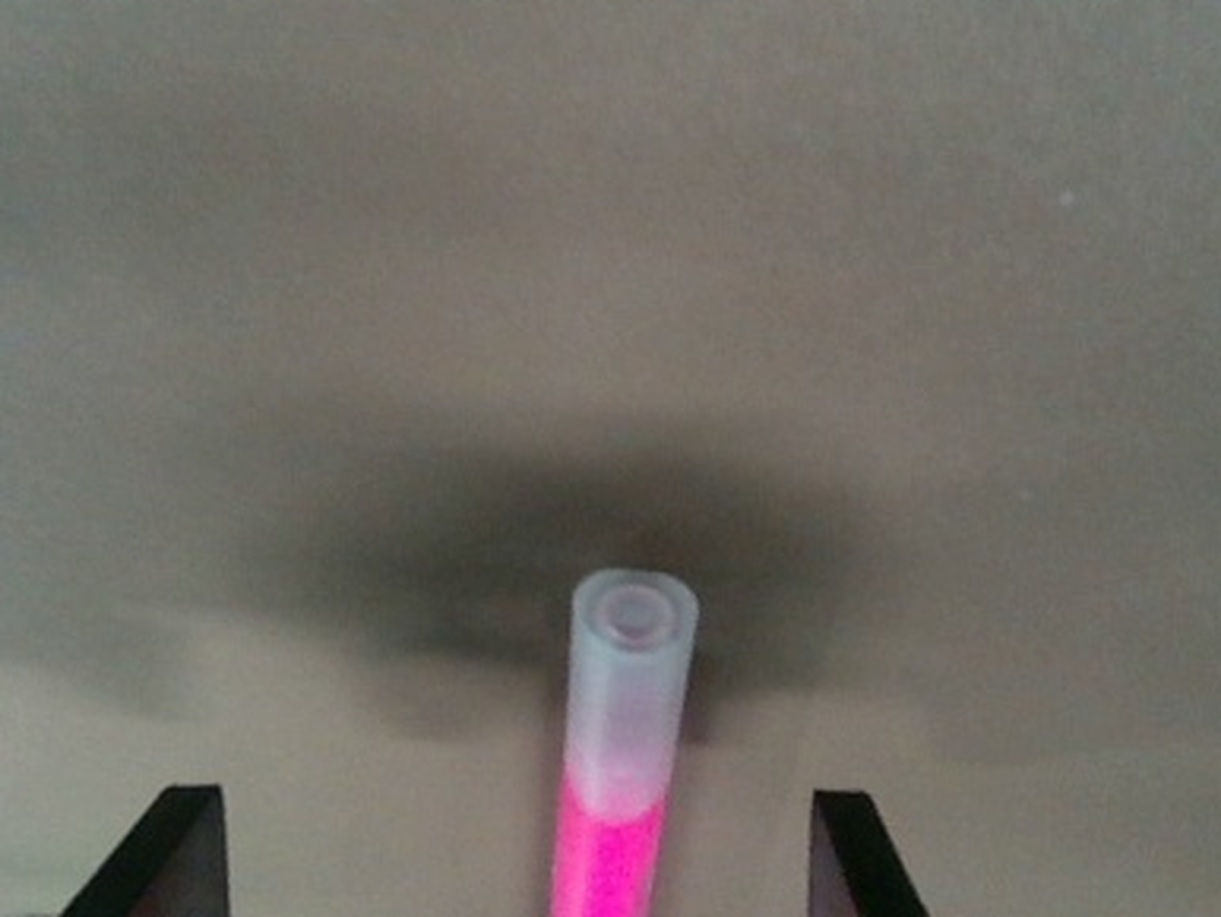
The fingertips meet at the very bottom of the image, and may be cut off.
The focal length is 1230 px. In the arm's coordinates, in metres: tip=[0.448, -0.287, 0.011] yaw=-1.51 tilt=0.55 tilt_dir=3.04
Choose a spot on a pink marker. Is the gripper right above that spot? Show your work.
Pink marker: at (634, 615)
Where the gripper would land: (533, 757)
Offset right in the picture ≈ 0.015 m
Offset up in the picture ≈ 0.038 m
Picture right, in the arm's axes = (cos(yaw), sin(yaw)) = (cos(-1.51), sin(-1.51)) = (0.061, -0.998)
Picture up, in the arm's axes = (-sin(yaw), cos(yaw)) = (0.998, 0.061)
Move = offset right * picture right + offset up * picture up = 0.015 * (0.061, -0.998) + 0.038 * (0.998, 0.061) = (0.039, -0.013) m
Target = tip + move = (0.448, -0.287) + (0.039, -0.013) = (0.487, -0.300) m
Length of the move = sqrt(0.039^2 + (-0.013)^2) = 0.041 m
Lined up (within 0.02 m)? 0.041 >= 0.02, so no
